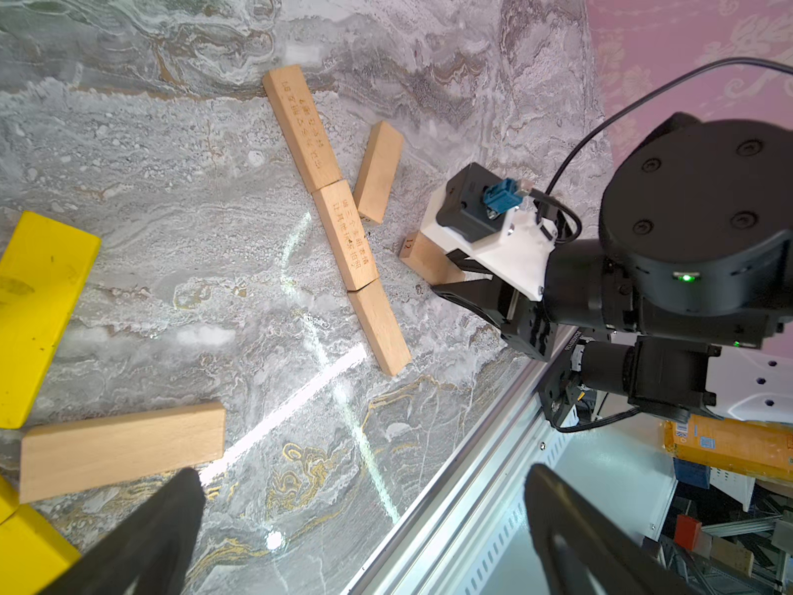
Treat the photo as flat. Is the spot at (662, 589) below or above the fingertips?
The spot at (662, 589) appears below the fingertips in the photo.
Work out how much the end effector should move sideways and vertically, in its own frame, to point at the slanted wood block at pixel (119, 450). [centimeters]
Shift 12.7 centimeters to the left and 5.9 centimeters down.
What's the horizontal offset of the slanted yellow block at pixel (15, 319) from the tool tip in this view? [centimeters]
Best guess: 15.8 centimeters to the left.
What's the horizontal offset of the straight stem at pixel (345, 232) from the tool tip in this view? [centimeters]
Best guess: 1.4 centimeters to the left.
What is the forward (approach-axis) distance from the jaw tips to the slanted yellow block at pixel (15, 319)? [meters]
0.067 meters or so.
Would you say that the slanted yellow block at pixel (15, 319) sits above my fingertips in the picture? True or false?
True.
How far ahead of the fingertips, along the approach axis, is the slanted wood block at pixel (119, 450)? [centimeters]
5.8 centimeters from the fingertips.
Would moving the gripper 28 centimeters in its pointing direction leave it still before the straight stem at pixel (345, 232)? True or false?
False
